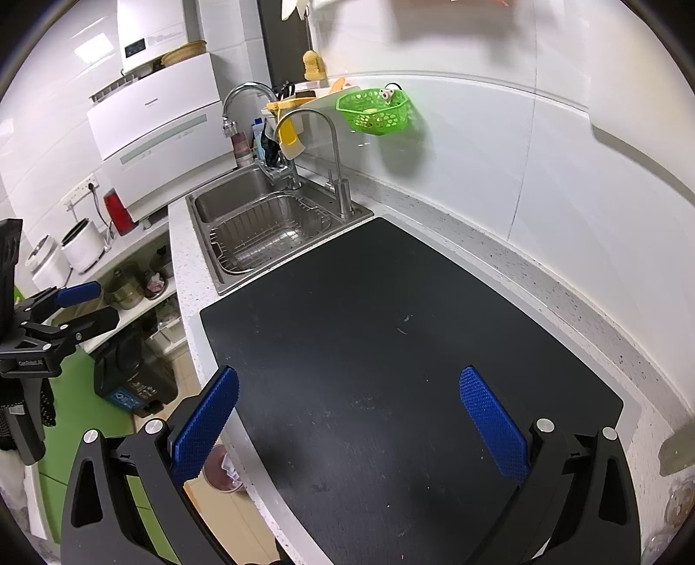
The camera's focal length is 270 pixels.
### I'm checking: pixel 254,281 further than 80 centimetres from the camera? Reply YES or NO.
NO

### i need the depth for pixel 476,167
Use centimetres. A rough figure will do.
39 centimetres

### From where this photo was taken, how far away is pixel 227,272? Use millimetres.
550 millimetres

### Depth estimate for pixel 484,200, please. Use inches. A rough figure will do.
16 inches

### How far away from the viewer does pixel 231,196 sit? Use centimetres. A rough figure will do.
104 centimetres

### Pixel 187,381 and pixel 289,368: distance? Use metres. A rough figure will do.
1.30 metres

